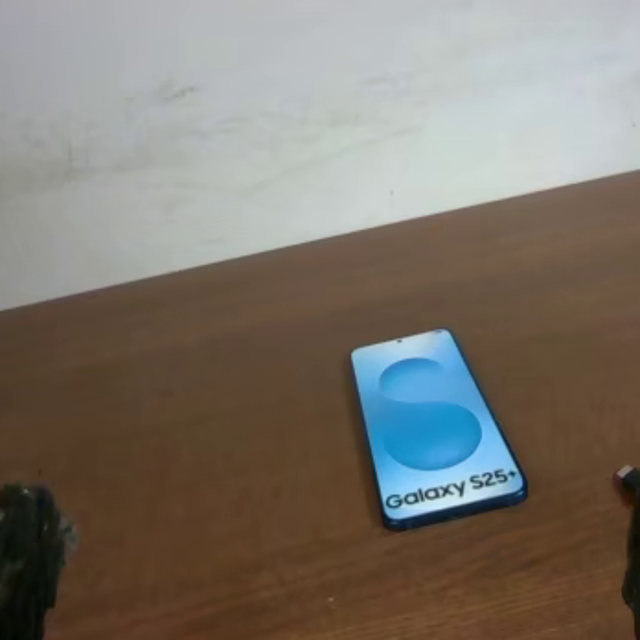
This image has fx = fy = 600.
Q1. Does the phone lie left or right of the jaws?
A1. Right

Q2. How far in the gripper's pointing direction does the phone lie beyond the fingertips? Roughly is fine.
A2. 0.18 meters

